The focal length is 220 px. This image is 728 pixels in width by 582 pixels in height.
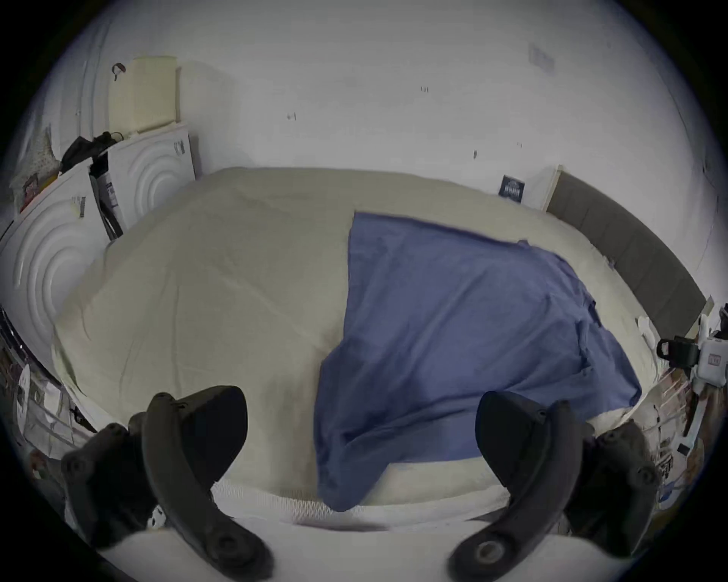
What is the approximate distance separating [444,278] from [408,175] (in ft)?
2.790

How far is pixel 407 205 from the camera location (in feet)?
1.904

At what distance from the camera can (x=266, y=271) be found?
31.7 cm

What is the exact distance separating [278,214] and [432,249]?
1.165ft

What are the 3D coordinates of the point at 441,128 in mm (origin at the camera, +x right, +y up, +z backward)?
(392, 830, -841)

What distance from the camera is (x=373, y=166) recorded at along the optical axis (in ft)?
3.282

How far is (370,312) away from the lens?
0.278 meters

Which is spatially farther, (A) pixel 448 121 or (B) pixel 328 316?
(A) pixel 448 121

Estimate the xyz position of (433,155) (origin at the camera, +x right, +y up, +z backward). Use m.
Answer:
(0.364, 0.714, -0.942)

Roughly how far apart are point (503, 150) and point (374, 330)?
4.229ft

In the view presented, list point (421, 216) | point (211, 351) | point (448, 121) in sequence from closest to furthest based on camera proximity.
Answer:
point (211, 351), point (421, 216), point (448, 121)

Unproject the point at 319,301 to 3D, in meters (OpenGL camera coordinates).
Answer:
(-0.060, -0.013, -0.284)

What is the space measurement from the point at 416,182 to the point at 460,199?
22.6cm

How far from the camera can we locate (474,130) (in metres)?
0.819

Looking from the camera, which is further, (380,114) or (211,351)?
(380,114)

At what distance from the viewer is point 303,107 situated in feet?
2.562

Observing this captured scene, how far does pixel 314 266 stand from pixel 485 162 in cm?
118.1

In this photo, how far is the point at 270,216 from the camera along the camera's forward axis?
0.455 m

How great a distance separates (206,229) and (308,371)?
1.413 ft

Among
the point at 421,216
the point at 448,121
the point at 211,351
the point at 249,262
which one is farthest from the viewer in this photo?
the point at 448,121

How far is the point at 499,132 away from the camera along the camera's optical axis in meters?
0.796

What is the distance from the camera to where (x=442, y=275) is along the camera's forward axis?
0.341 meters

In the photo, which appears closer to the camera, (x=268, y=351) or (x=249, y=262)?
(x=268, y=351)
